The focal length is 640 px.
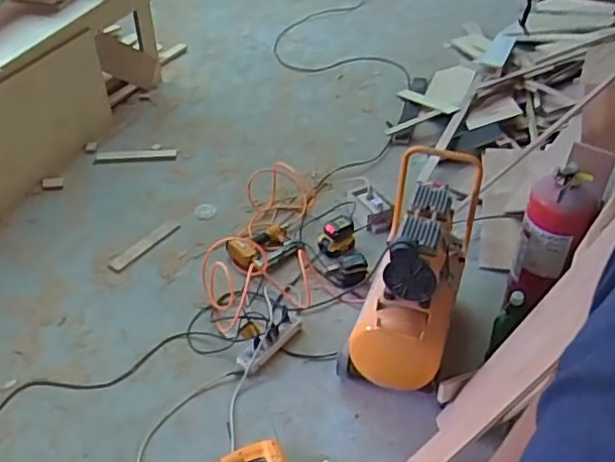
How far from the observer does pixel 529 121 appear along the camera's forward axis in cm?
264.7

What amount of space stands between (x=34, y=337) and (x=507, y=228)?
154.9 cm

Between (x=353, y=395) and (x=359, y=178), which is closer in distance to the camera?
(x=353, y=395)

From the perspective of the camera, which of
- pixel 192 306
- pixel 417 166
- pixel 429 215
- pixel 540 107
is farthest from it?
pixel 540 107

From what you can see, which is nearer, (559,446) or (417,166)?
(559,446)

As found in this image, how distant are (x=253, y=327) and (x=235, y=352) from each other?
0.097 m

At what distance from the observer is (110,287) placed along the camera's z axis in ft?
6.691

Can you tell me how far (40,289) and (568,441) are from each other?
1978mm

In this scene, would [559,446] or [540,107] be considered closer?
[559,446]

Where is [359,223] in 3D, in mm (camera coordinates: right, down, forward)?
(180, -26, 2202)

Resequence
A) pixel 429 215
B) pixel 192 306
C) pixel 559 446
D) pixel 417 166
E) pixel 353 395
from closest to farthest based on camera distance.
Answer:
pixel 559 446 → pixel 429 215 → pixel 353 395 → pixel 192 306 → pixel 417 166

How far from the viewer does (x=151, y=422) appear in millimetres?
1669

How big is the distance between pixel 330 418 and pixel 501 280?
29.12 inches

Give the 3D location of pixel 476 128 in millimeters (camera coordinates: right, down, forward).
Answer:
(696, -422, 2621)

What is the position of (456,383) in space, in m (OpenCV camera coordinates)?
(0.375, 0.385, 1.604)

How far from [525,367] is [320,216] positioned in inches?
44.71

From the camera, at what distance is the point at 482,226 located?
221.4cm

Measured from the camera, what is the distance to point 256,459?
1536 millimetres

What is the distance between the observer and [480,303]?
6.522 ft

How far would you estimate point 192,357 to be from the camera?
181.2 cm

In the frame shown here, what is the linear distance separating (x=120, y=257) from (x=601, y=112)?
157.2 cm

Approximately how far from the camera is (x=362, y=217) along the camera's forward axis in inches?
87.12

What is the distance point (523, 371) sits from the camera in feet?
4.077
